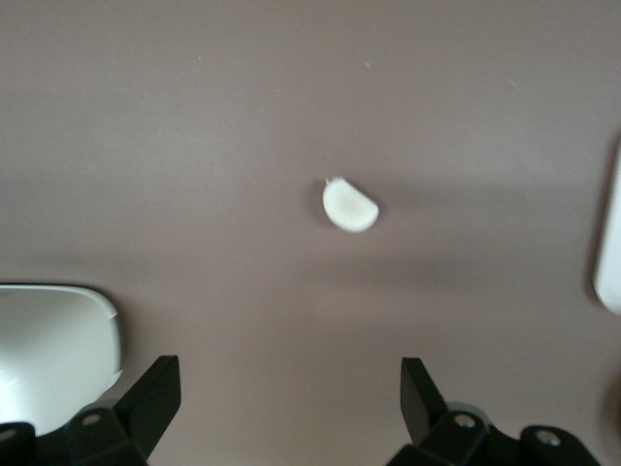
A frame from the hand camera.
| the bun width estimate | 4.5 cm |
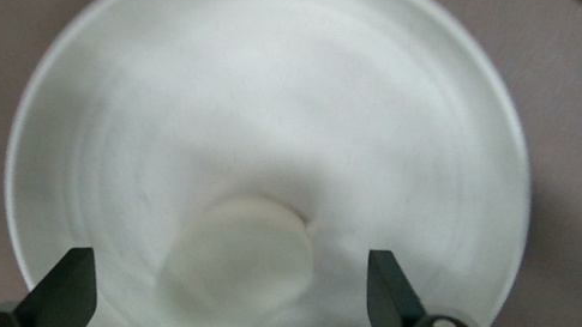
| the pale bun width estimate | 5.1 cm |
